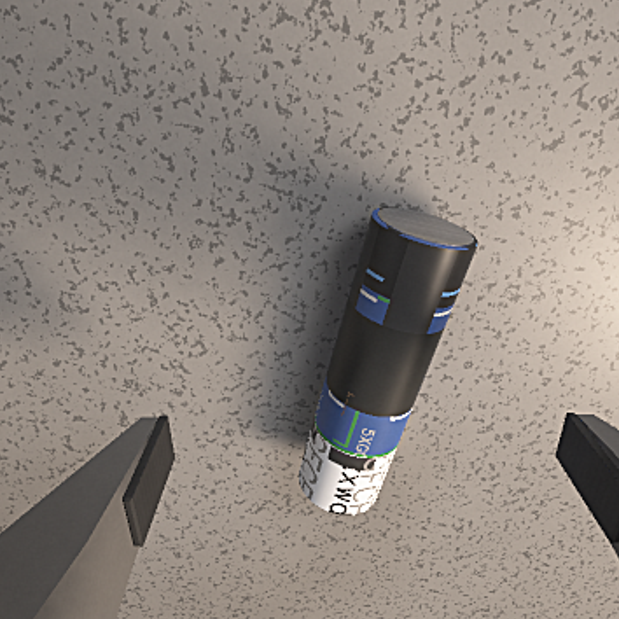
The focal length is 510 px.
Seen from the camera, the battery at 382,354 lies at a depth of 4 inches.
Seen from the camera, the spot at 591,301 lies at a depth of 5 inches.
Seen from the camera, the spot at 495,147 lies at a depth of 4 inches.
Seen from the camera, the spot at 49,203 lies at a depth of 4 inches.
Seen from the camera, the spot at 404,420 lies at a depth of 4 inches.
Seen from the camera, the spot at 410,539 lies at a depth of 6 inches.
